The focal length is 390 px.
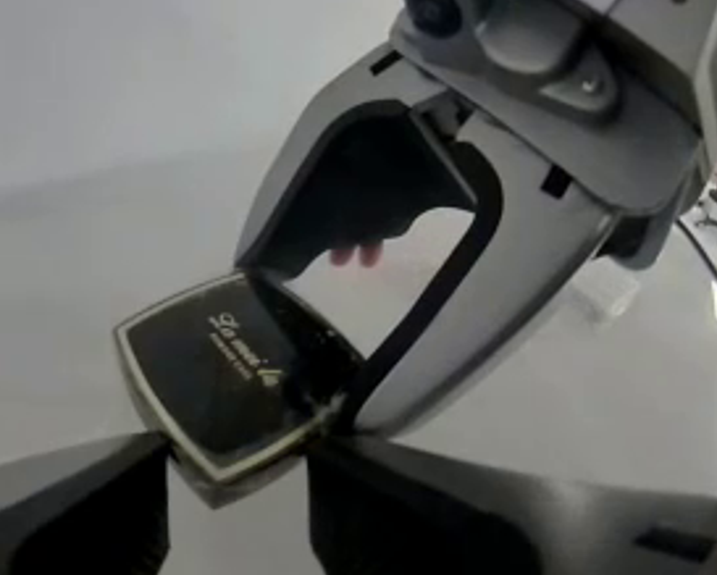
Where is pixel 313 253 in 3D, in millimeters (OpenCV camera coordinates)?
(-18, -14, 162)

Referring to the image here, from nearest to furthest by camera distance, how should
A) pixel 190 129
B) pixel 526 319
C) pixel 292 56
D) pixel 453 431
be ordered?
pixel 526 319 < pixel 453 431 < pixel 190 129 < pixel 292 56

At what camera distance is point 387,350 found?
0.356ft

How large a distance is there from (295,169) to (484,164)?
63mm

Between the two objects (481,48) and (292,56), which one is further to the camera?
(292,56)

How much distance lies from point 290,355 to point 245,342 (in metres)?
0.01

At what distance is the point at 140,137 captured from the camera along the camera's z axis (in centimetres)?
31.5

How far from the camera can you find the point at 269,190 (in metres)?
0.14

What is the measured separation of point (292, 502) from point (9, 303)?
180 mm

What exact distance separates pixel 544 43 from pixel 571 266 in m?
0.06

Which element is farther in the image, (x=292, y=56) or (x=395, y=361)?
(x=292, y=56)

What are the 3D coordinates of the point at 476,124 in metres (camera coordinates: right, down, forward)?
(0.036, -0.045, 0.114)

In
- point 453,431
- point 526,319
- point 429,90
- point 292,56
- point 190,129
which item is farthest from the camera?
point 292,56

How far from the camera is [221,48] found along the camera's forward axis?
1.096ft

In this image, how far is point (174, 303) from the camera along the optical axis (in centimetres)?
12.9

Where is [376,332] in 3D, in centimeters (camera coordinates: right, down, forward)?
(1.1, 2.6, 23.7)

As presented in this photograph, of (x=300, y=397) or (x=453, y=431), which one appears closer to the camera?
(x=300, y=397)

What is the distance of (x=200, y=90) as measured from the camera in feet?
1.12

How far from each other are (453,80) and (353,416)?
0.336 feet

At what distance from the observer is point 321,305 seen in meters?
0.24

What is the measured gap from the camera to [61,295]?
0.586 feet

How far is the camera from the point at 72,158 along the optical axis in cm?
26.8

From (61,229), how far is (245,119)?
25.2cm
